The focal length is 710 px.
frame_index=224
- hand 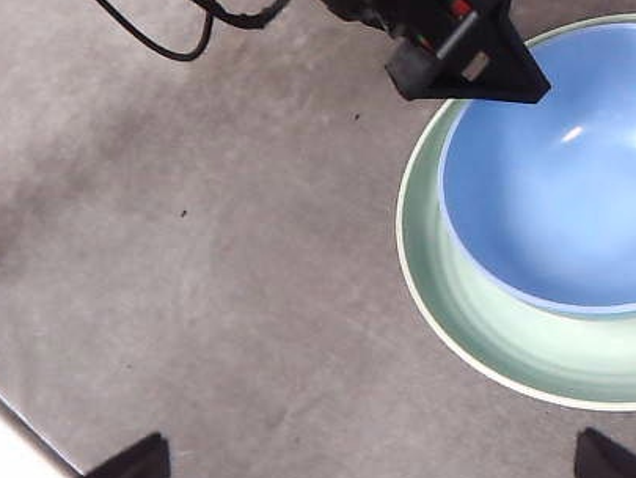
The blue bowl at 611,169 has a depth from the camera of 347 millimeters.
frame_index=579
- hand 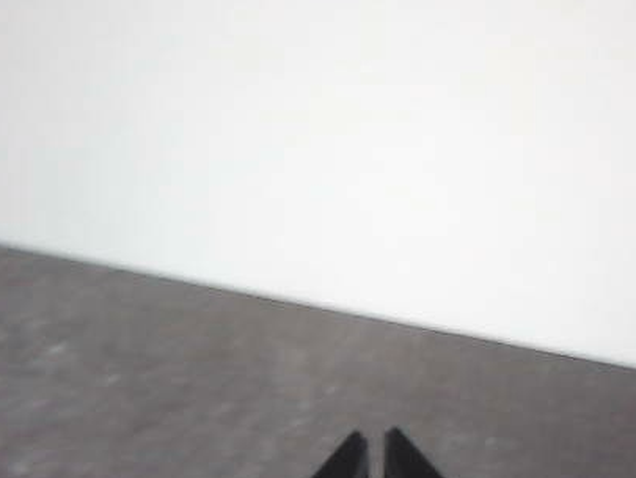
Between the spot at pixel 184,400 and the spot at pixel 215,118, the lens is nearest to the spot at pixel 184,400.
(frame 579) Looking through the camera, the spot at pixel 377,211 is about 780 millimeters away.
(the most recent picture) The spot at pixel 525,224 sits 733 millimeters from the camera.
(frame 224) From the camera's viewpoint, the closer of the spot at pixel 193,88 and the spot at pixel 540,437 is the spot at pixel 540,437.
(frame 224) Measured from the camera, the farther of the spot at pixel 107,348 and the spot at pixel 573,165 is the spot at pixel 107,348.
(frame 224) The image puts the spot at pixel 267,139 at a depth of 450 millimeters.
